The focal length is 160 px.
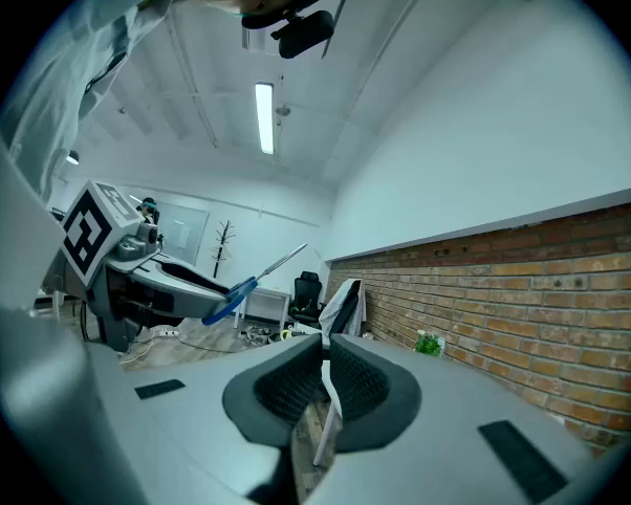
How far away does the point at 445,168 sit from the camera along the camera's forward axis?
2.195 feet

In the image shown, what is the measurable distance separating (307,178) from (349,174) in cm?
105.2

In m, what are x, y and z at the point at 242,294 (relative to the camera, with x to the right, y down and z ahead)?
(-0.079, 0.046, 0.159)

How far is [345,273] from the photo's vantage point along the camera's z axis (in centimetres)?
225.1

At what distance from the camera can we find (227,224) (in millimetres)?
2902

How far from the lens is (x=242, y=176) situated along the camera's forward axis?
10.115 feet

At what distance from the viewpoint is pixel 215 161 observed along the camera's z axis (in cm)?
297.3

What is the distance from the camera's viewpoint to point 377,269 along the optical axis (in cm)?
143.4

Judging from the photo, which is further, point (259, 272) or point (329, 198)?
point (329, 198)

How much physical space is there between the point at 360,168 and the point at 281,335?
97.65 inches

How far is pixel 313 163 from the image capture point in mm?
2958

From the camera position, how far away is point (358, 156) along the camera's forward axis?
8.022ft

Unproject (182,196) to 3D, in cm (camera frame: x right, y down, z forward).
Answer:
(-289.7, -121.9, 276.9)

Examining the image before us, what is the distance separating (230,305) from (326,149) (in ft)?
10.041

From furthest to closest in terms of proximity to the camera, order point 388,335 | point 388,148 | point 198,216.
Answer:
1. point 198,216
2. point 388,148
3. point 388,335

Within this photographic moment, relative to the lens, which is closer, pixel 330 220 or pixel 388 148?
pixel 388 148

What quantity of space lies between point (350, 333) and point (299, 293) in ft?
5.466

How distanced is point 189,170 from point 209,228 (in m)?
1.583

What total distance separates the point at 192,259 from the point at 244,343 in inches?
78.34

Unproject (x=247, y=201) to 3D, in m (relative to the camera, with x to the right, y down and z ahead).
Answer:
(-1.404, -1.051, 3.052)

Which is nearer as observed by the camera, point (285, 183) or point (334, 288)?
point (334, 288)

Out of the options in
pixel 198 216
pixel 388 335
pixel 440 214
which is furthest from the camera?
pixel 198 216

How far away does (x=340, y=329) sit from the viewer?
1255mm
